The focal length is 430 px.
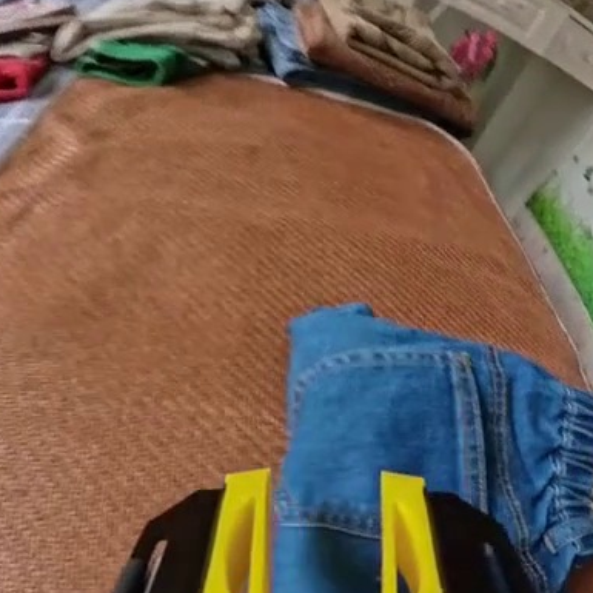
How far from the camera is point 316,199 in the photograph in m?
0.568

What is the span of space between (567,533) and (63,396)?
0.376m

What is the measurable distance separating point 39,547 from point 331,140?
0.675m

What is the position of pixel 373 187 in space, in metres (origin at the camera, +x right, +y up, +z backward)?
(0.107, 0.162, -0.639)

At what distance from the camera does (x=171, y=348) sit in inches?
13.52

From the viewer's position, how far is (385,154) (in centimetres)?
73.9

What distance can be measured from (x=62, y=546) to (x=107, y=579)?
0.121 ft

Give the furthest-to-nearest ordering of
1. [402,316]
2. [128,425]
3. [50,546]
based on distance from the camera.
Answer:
1. [402,316]
2. [128,425]
3. [50,546]

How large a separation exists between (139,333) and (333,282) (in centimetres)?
19.9

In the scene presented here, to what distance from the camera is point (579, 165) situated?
178.8 centimetres

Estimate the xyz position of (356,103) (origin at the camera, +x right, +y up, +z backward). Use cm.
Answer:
(11.0, 39.5, -87.0)

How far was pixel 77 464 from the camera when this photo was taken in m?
0.255

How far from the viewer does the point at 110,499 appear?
24.3 cm

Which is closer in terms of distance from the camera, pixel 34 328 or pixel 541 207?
pixel 34 328

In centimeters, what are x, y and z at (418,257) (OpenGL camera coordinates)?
(14.6, 5.2, -53.4)

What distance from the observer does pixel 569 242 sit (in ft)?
5.830

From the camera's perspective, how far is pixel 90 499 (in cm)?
24.0

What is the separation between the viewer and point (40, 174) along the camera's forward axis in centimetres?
48.1

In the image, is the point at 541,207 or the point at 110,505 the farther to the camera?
the point at 541,207

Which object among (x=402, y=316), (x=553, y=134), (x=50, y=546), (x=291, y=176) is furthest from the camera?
(x=553, y=134)

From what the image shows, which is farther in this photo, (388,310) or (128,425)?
(388,310)

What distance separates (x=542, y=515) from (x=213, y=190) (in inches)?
18.61

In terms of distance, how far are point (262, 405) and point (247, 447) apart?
0.039 meters
